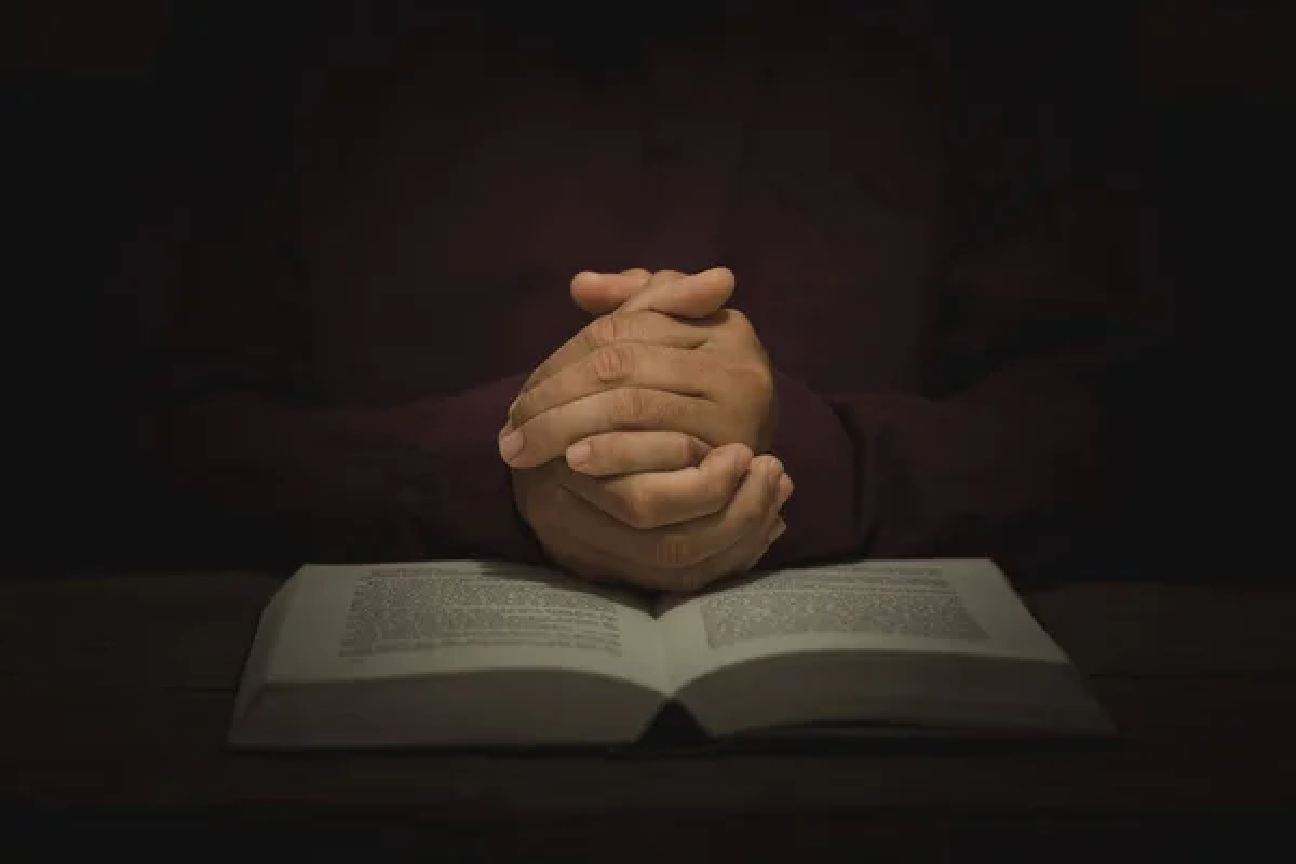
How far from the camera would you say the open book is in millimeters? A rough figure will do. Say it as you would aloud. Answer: Eight hundred forty-nine millimetres.
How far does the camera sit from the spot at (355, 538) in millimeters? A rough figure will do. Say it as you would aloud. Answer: One thousand nine millimetres.
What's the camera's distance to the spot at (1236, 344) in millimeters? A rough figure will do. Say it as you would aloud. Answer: One thousand one hundred fifteen millimetres.
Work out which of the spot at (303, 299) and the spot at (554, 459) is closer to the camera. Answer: The spot at (554, 459).
